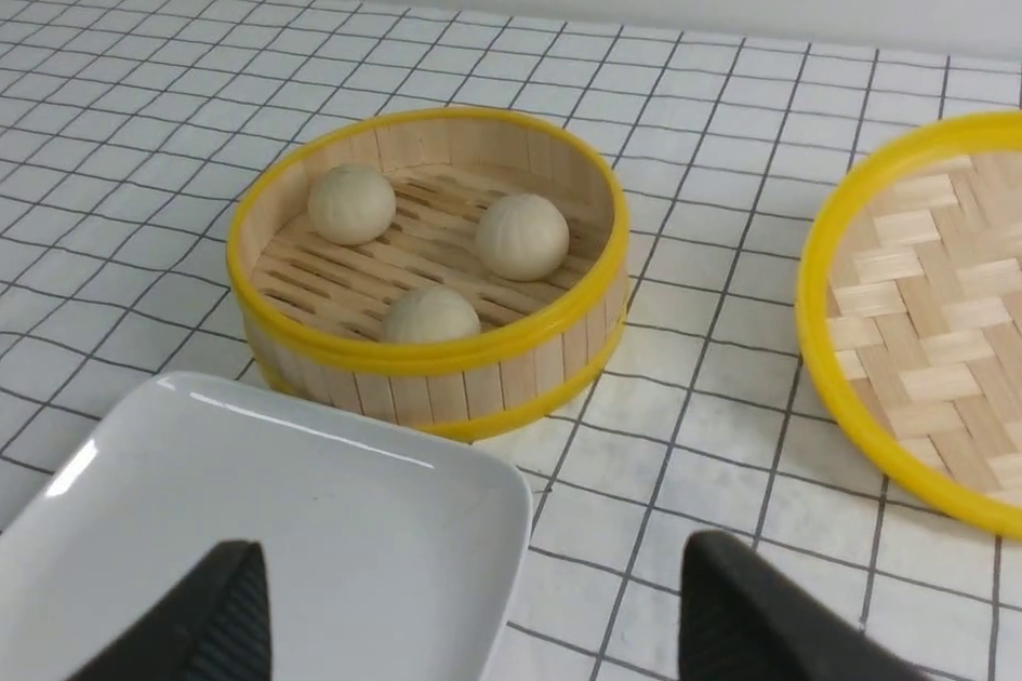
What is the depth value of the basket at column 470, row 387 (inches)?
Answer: 18.7
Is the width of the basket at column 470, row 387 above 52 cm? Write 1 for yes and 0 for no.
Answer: 0
